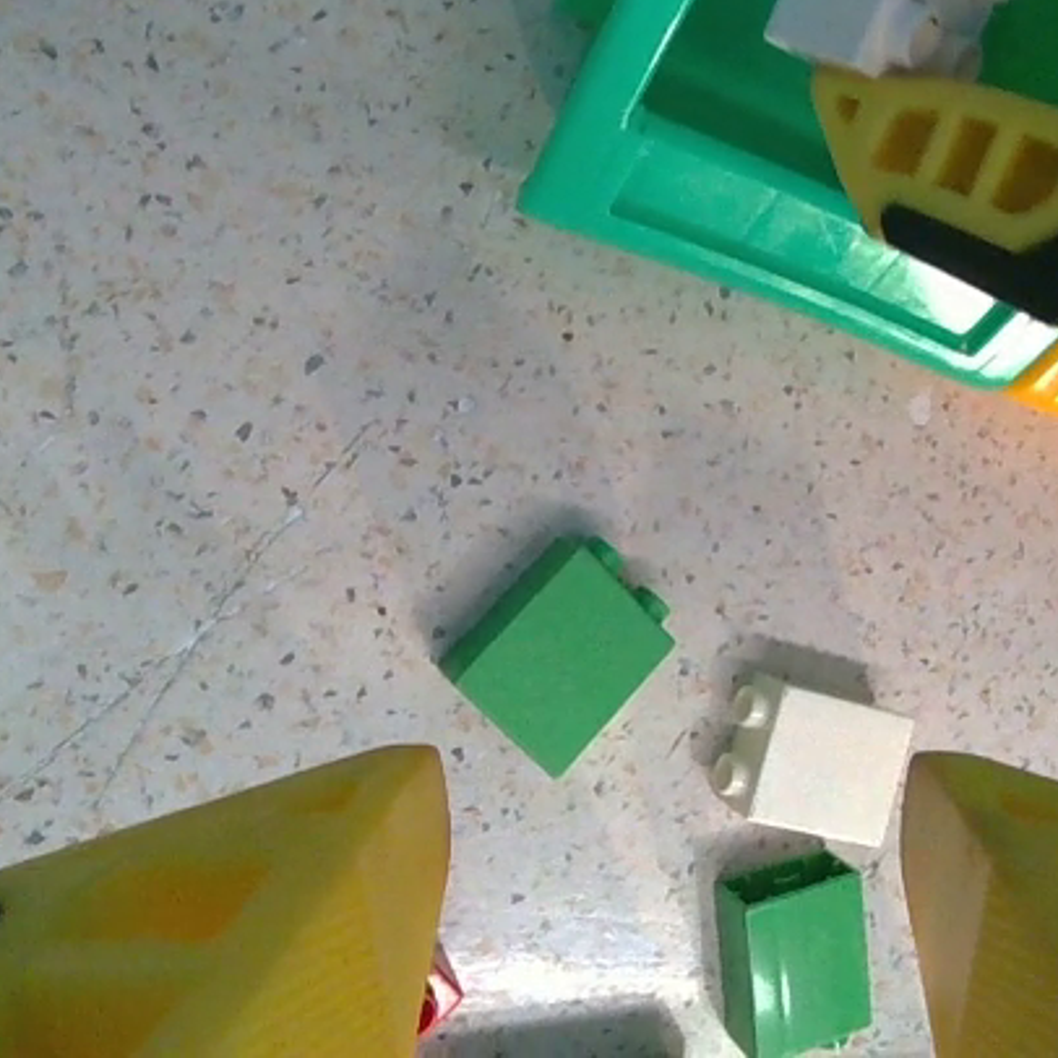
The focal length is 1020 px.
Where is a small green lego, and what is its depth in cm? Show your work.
Position in the image: (569, 642)
Edge pixels: (494, 724), (627, 587)
Size in the image = √((627 − 494)² + (724 − 587)²) = 191 px
Physical size ≈ 3.8 cm
Depth = focal length × physical size ÷ size in the image = 1020 × 3.8 ÷ 191 = 20.3 cm
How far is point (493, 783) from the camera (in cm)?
21.9
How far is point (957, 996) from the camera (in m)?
0.077
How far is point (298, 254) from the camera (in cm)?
20.3
